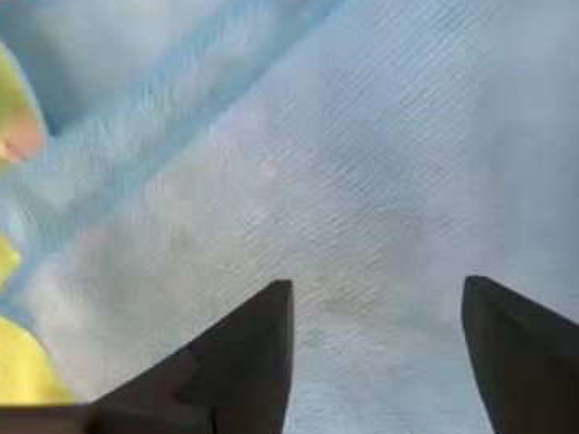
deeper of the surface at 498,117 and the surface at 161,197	The surface at 161,197.
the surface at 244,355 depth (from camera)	0.072m.
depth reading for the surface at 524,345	0.076m.
